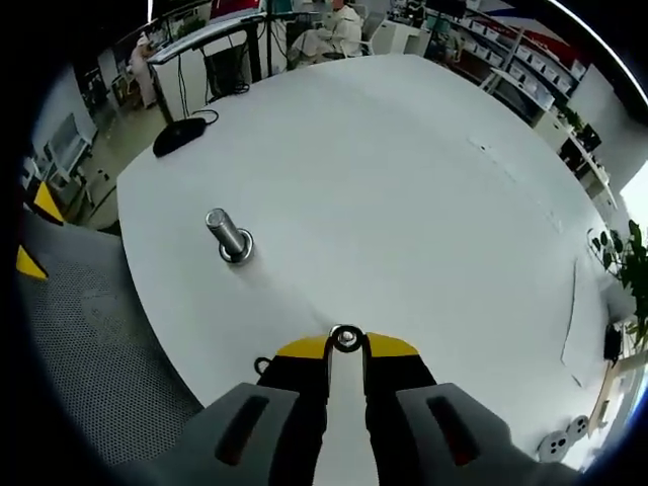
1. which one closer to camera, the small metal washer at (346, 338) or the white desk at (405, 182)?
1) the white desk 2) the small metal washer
2
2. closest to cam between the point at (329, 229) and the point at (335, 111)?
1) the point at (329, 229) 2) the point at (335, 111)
1
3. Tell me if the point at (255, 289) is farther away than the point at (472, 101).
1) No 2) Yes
1
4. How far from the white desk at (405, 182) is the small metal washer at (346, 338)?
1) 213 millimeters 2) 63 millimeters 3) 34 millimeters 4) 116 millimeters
1
